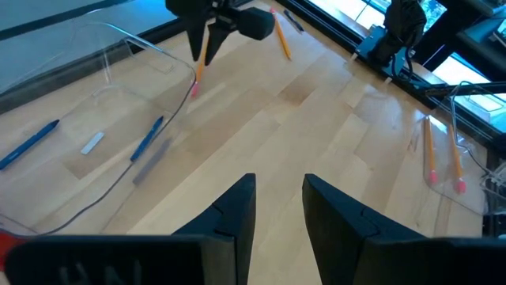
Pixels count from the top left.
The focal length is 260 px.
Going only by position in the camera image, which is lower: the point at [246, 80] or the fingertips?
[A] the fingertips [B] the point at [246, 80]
[A]
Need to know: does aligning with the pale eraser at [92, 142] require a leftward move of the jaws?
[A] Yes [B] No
[A]
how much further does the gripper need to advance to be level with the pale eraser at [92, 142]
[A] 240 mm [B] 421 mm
[A]
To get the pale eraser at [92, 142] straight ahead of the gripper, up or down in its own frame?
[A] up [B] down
[B]
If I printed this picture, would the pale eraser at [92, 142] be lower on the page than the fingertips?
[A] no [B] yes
[A]
